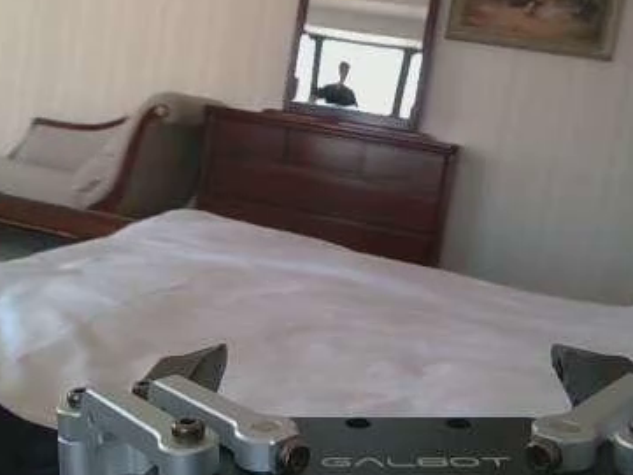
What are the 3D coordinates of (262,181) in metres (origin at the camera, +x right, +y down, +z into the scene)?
(-0.241, -0.256, 3.114)

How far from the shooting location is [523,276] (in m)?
3.37

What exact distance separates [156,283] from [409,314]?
1.221 ft

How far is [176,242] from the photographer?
1305mm

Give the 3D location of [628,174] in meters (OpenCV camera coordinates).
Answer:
(1.496, -0.302, 3.191)

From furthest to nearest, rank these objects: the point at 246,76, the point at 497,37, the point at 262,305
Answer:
the point at 246,76 → the point at 497,37 → the point at 262,305

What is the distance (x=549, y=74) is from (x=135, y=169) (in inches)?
77.86

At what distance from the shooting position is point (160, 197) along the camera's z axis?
330.1 centimetres

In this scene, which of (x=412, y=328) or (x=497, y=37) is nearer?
(x=412, y=328)

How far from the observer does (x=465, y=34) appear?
3.28 meters

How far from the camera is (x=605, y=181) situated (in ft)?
10.56

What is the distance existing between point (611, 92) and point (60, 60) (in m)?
2.90

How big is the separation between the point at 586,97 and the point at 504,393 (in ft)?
9.19

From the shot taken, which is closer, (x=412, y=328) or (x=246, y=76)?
(x=412, y=328)

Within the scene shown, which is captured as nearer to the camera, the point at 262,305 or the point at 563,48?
the point at 262,305

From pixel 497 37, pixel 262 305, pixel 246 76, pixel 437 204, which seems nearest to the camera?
pixel 262 305

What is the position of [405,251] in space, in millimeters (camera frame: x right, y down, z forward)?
(394, 59, 3003)

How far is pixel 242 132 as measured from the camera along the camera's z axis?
3114 millimetres

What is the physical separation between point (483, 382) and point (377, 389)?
0.14 metres

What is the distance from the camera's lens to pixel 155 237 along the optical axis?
52.66 inches

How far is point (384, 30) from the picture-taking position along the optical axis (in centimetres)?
333.9

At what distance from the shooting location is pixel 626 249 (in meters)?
3.24

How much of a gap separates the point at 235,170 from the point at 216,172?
9.5 centimetres
